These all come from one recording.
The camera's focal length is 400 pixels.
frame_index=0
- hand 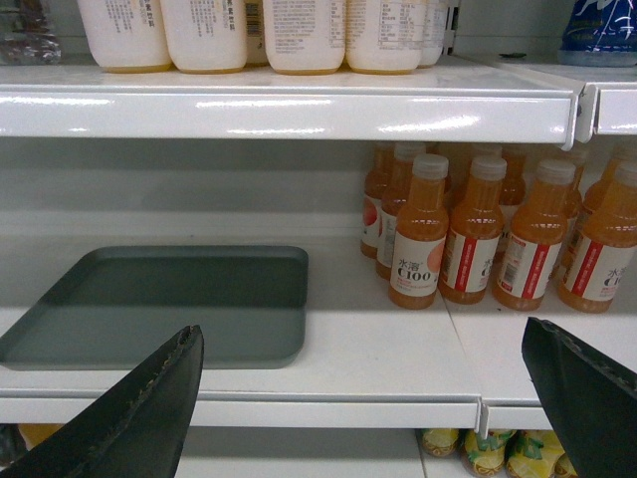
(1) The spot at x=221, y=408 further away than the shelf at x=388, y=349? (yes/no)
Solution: No
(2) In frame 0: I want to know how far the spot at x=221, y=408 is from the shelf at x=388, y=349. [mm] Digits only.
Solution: 194
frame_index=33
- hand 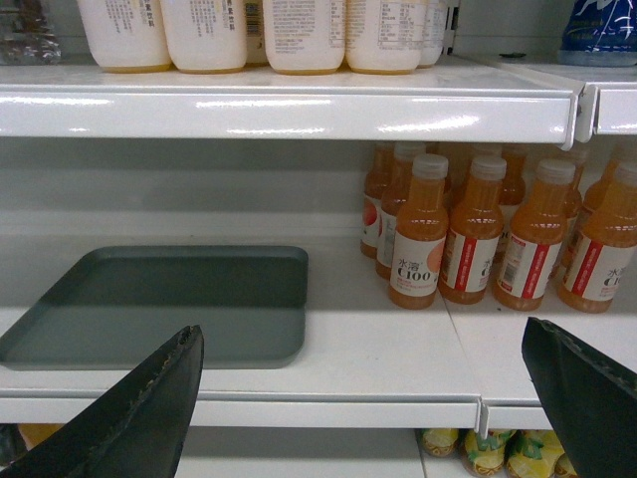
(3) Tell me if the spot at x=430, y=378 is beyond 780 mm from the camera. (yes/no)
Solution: No
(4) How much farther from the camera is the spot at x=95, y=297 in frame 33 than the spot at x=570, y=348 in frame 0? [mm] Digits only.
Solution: 456
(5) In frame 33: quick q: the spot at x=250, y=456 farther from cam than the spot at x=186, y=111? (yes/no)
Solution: Yes
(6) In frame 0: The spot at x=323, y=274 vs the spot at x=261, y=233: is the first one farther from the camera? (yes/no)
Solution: No
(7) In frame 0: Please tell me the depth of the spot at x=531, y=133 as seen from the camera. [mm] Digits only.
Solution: 274
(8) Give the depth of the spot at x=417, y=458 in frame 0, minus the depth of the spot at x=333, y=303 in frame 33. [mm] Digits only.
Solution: 108
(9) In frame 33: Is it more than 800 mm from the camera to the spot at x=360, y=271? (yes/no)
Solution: No
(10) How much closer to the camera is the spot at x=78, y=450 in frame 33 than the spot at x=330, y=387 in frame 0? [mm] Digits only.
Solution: 349
